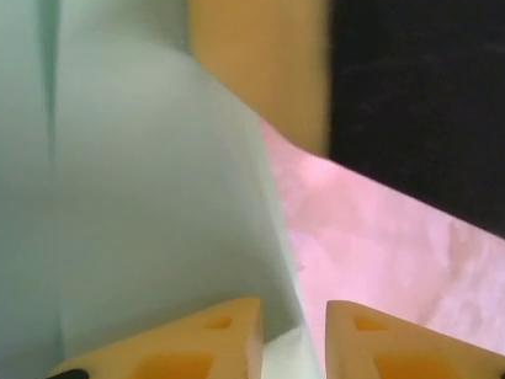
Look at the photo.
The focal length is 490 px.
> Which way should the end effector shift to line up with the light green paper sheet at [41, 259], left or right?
left
